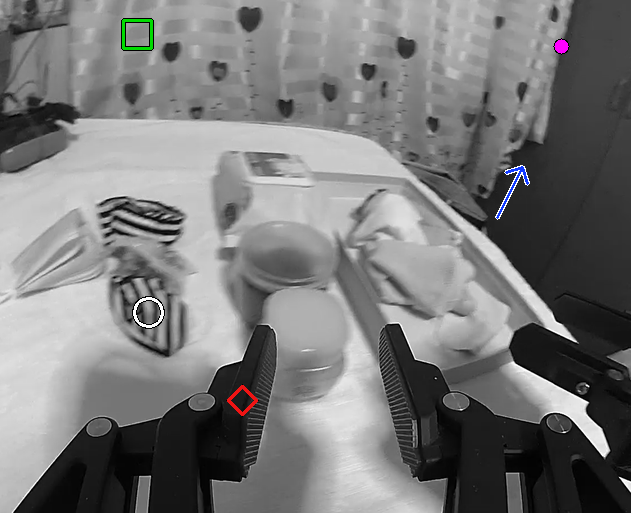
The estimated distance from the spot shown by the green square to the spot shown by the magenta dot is 1166 millimetres.
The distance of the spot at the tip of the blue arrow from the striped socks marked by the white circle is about 1157 millimetres.
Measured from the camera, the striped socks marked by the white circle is 214 millimetres away.
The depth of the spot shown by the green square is 541 millimetres.
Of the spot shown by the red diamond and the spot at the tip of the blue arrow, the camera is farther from the spot at the tip of the blue arrow.
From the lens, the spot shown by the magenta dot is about 745 millimetres away.
